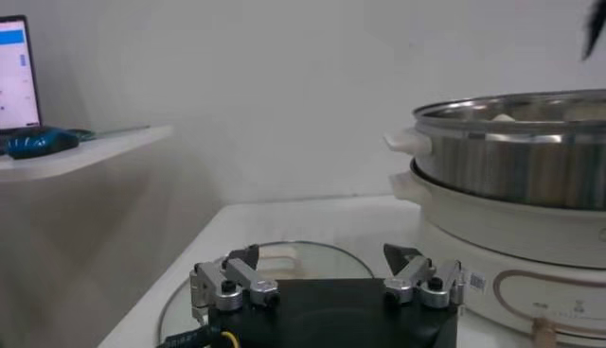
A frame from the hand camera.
Q: From the point at x=18, y=49, how far is the point at x=591, y=253? [centimetres] Answer in JSON.
A: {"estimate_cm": 97.4}
Q: Please tell me the depth of the point at x=279, y=243 as seen from the camera. [centimetres] Answer in JSON.
A: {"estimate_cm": 55.0}
Q: how far away is the point at x=171, y=203 from the camera in this shot
[centimetres] Answer in JSON.
A: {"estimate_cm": 78.7}
Q: Tell me the distance between the camera and the point at x=482, y=195. [centimetres] Answer in JSON.
A: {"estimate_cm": 29.5}
Q: Is the point at x=18, y=49 at a shallower depth than the point at x=591, y=253? Answer in JSON.
A: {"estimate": false}
Q: For this image, determine the depth of the point at x=62, y=294. [centimetres] Answer in JSON.
A: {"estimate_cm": 89.6}
